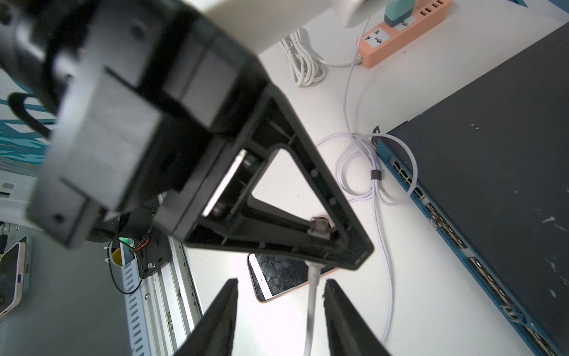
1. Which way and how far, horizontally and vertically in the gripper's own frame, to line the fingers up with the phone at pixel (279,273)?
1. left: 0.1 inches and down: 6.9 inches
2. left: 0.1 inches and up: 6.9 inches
1
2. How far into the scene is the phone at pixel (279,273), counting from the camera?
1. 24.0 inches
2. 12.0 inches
2
